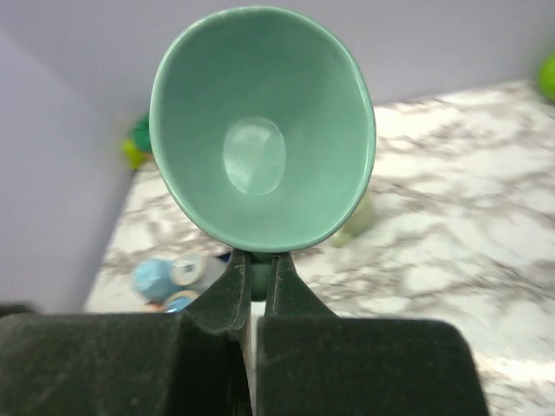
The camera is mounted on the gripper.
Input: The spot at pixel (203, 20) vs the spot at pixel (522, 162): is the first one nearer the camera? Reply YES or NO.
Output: YES
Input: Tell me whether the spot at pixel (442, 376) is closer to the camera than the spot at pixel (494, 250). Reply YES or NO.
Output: YES
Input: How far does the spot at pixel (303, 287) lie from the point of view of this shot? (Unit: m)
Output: 0.097m
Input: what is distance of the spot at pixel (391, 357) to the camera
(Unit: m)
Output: 0.031m
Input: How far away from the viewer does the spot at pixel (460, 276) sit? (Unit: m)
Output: 0.497m
